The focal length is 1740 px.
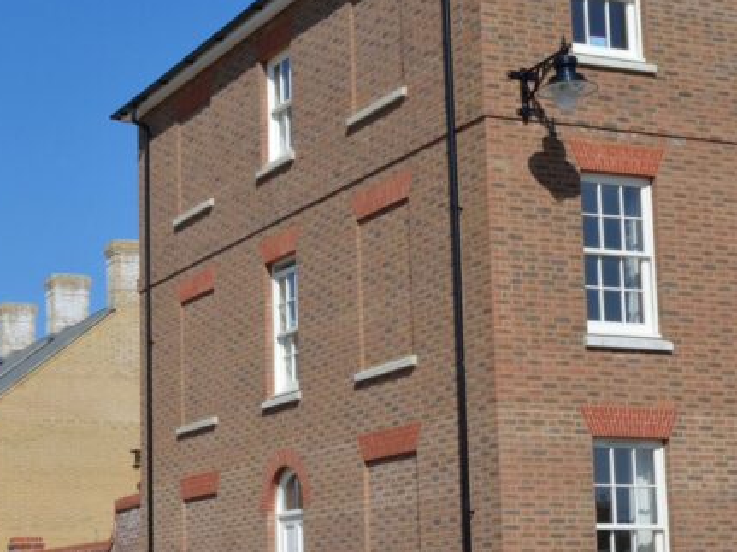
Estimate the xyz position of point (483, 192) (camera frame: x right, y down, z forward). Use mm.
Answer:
(1224, -898, 18860)

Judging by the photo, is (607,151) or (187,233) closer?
(607,151)

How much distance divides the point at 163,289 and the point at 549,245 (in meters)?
9.09

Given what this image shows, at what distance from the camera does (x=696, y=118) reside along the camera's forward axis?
2023 centimetres

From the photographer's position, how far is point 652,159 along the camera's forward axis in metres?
19.8

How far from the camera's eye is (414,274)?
20.3m

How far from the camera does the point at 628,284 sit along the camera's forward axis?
19735mm

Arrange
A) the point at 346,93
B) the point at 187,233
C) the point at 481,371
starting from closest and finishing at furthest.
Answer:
the point at 481,371 → the point at 346,93 → the point at 187,233

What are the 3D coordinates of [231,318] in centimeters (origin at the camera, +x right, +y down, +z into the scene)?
(-192, 60, 2443)

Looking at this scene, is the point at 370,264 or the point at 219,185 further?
the point at 219,185

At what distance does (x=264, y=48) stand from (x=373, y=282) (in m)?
4.62

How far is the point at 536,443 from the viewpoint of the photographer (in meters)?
18.5

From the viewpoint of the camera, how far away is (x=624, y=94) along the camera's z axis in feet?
65.1

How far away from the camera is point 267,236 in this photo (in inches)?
928

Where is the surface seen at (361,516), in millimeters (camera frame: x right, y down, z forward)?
(-82, 2885, 20825)

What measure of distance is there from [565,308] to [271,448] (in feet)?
18.6

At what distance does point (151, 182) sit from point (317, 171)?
18.0 feet

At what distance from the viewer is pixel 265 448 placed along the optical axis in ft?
76.1

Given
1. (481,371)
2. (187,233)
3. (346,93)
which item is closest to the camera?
(481,371)

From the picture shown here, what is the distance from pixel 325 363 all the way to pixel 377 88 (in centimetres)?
353

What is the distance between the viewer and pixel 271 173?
23.6 meters

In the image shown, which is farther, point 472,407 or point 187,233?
point 187,233

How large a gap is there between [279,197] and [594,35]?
5249 mm
